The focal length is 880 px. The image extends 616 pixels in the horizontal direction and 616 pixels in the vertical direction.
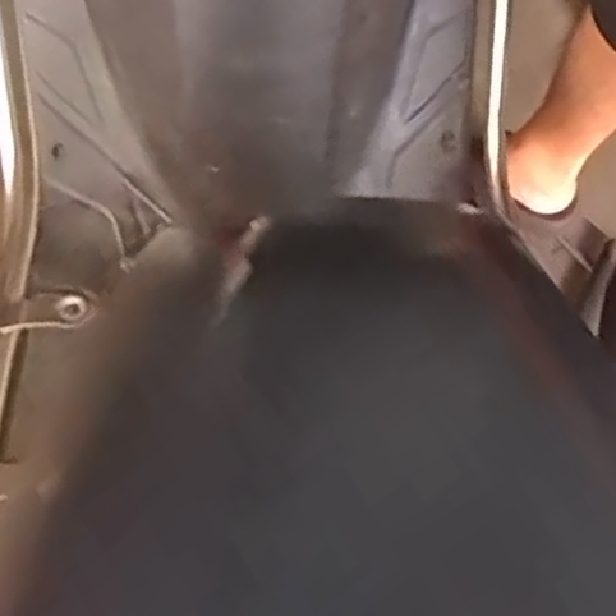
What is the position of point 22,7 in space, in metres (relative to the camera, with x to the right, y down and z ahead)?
(-0.244, -0.256, 0.712)

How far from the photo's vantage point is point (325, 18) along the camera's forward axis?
0.606 meters

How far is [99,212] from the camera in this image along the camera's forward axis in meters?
0.780

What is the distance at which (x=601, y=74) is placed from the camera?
817mm

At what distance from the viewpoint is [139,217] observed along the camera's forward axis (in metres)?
0.778

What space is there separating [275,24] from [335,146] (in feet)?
0.513

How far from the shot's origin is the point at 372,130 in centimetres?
78.6

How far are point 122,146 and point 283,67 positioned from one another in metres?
0.233

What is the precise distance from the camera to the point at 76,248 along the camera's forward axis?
76.3 centimetres

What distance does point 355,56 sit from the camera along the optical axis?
0.650 metres

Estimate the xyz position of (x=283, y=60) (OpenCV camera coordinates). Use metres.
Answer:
(-0.018, -0.181, 0.620)

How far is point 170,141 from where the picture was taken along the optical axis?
709 mm

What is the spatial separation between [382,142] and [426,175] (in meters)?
0.054

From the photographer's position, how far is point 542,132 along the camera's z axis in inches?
39.70

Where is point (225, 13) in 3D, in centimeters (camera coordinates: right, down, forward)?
(-5.7, -20.4, 58.3)
